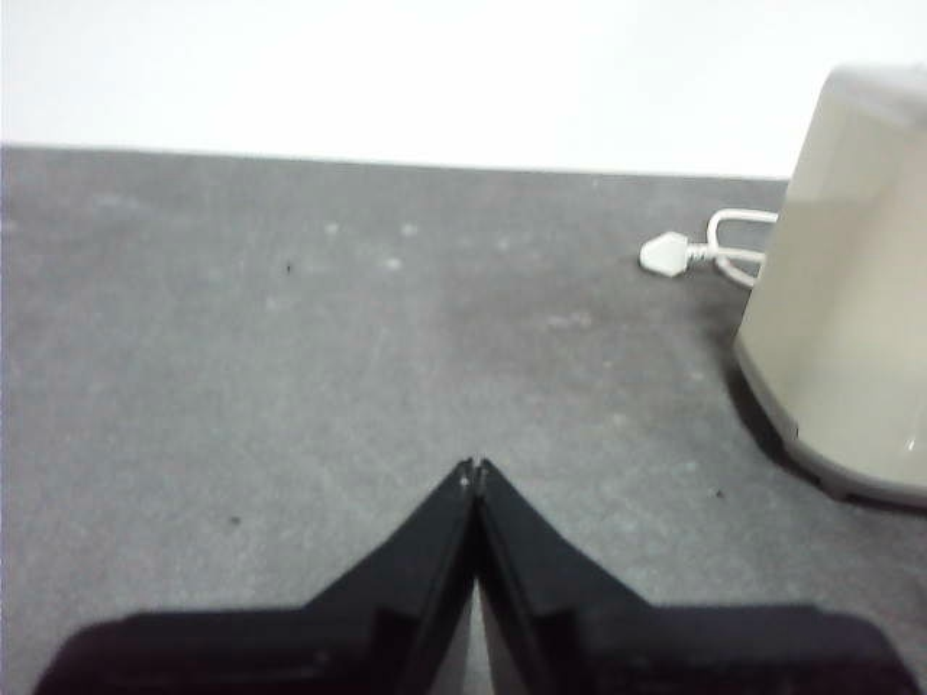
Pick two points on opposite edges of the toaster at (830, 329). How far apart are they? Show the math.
Actual size ≈ 19.6 cm
Endpoints: (830, 73), (830, 487)
Size in the image = 487 − 73 = 414 px
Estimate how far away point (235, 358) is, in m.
0.37
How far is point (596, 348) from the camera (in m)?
0.42
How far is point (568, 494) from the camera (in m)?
0.30
